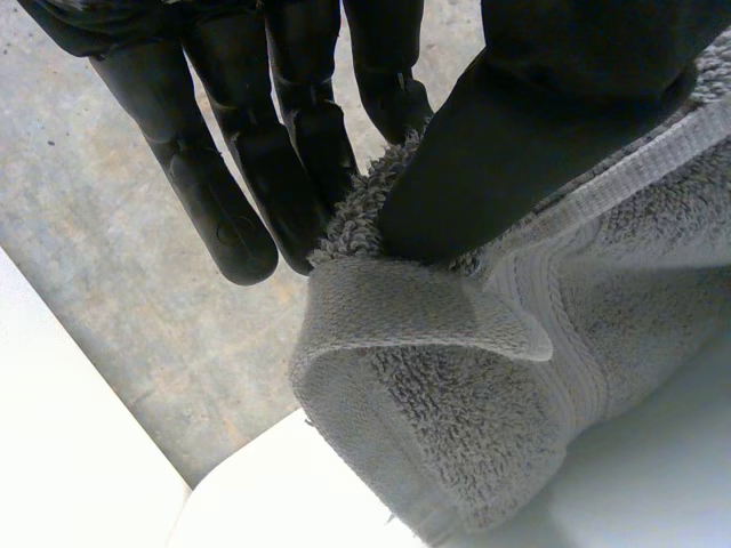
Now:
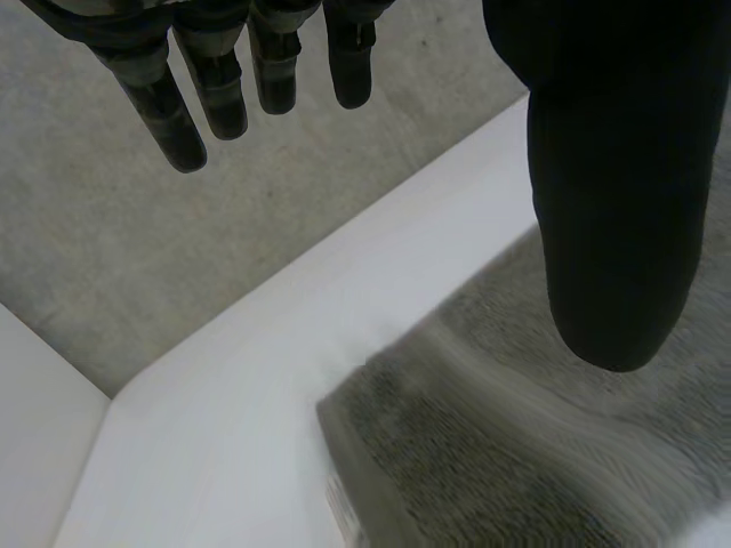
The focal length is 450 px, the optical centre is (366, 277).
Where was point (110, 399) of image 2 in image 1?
[191, 488]
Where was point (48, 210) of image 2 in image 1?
[157, 292]
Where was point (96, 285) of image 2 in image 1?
[191, 367]
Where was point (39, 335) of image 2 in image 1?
[133, 414]
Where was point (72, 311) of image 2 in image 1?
[166, 391]
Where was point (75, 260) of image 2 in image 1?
[175, 341]
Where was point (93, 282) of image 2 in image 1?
[188, 363]
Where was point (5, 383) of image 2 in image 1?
[96, 461]
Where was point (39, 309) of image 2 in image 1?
[137, 388]
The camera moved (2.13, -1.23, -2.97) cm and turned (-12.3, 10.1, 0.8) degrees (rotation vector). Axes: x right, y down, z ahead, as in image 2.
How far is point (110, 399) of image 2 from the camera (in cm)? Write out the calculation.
Match in image 1: (191, 488)
Lens distortion: small
With the camera's turn undone = (191, 488) rotated by (12.3, -10.1, -0.8) degrees = (112, 395)
Shift in y = 395 − 399 = -4 px, too small to triangulate
Estimated depth ≈ 64.6 cm
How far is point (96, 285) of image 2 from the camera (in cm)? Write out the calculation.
Match in image 1: (191, 367)
Lens distortion: small
With the camera's turn undone = (191, 367) rotated by (12.3, -10.1, -0.8) degrees = (97, 276)
Shift in y = 276 − 285 = -9 px, too small to triangulate
Estimated depth ≈ 60.2 cm
